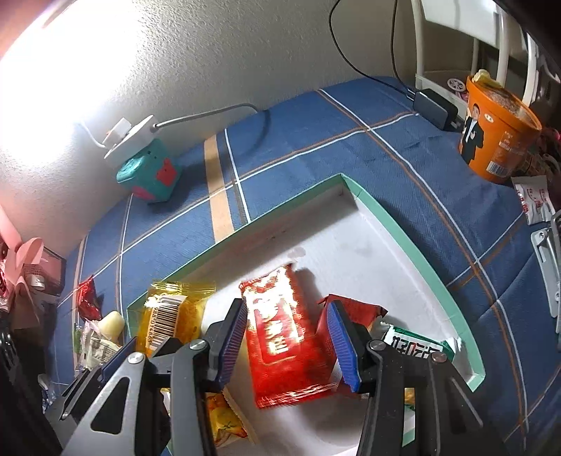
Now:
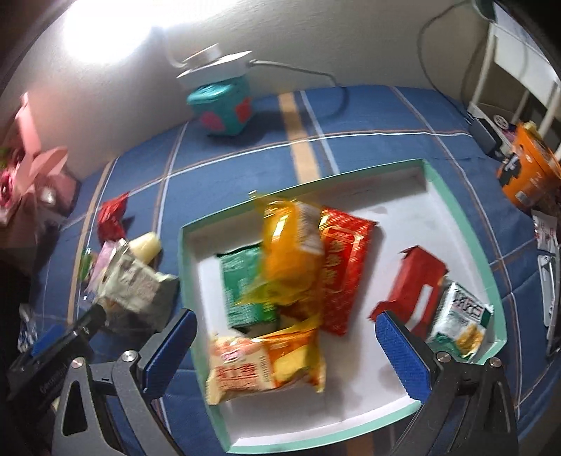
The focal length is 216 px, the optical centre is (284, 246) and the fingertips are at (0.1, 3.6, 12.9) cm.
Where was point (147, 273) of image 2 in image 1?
[113, 348]
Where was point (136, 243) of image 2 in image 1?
[103, 323]
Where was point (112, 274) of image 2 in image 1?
[88, 352]
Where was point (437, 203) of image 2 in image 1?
[371, 221]
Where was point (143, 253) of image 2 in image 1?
[109, 331]
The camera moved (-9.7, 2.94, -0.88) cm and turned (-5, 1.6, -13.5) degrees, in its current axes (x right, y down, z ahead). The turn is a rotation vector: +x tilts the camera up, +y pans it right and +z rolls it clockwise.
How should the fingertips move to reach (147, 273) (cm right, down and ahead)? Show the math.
In image 1: (113, 348)
Lens distortion: too large to triangulate
Depth by eye ~ 19.2 cm
Right of the camera ~ -14.3 cm
Down from the camera ~ 2.7 cm
From the fingertips = (right, down, depth) - fingertips = (-14.3, 2.7, 19.2) - (0.1, 3.6, 12.9) = (-14.4, -0.9, 6.3) cm
Would closing now pinch that exact spot? no
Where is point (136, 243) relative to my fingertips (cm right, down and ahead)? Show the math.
In image 1: (103, 323)
Lens distortion: too large to triangulate
Depth by eye ~ 21.4 cm
Right of the camera ~ -17.6 cm
Down from the camera ~ -0.4 cm
From the fingertips = (right, down, depth) - fingertips = (-17.6, -0.4, 21.4) - (0.1, 3.6, 12.9) = (-17.7, -4.0, 8.5) cm
Would closing now pinch that exact spot? no
